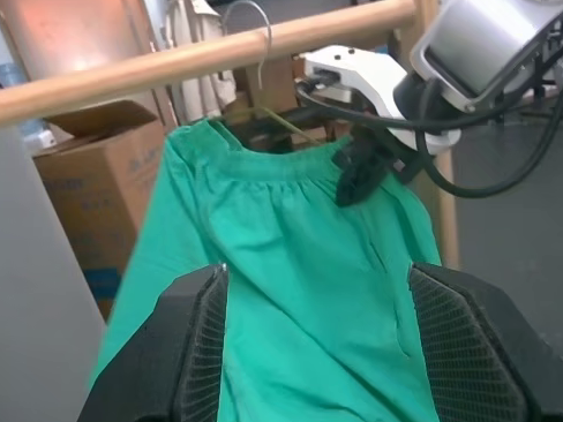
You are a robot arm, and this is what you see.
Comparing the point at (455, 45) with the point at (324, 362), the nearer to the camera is the point at (455, 45).
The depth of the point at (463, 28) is 287 mm.
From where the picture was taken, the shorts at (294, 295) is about 407 mm away.
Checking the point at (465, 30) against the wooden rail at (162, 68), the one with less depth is the point at (465, 30).
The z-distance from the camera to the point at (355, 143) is 371 mm.
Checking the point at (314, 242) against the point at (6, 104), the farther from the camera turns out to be the point at (314, 242).
